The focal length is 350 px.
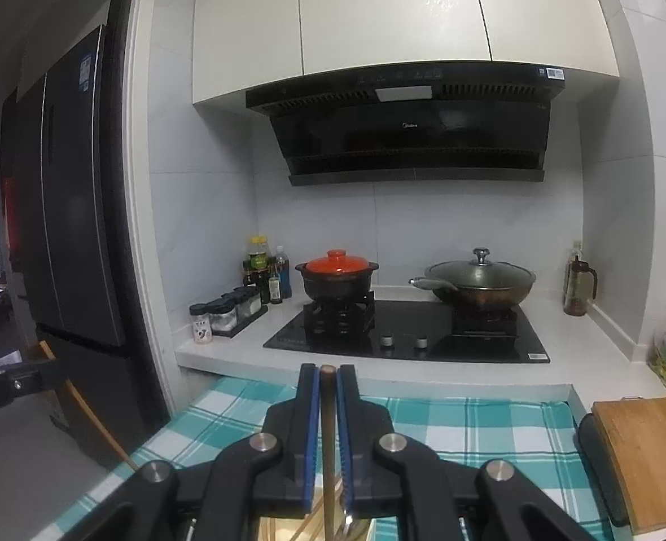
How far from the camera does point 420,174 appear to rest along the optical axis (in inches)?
43.60

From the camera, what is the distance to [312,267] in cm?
100.9

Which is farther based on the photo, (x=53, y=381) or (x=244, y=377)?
(x=244, y=377)

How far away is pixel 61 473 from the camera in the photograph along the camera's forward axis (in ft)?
3.757

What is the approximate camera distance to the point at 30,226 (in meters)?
1.013

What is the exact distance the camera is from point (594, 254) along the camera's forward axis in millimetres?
907

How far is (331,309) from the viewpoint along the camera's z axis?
102.7cm

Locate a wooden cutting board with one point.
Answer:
(658, 455)

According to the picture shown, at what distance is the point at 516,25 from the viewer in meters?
0.627

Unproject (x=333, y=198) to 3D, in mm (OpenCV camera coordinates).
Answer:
(1, -268, 1270)

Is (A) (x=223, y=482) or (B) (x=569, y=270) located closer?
(A) (x=223, y=482)

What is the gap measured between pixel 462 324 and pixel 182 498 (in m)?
0.933

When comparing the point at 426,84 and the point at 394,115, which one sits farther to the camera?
the point at 394,115

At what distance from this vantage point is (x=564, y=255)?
104.6cm

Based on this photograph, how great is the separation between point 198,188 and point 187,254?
0.213 metres

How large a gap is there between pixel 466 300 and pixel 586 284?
49.7cm

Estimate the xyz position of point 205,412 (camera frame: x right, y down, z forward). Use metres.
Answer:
(-0.289, 0.320, 0.702)
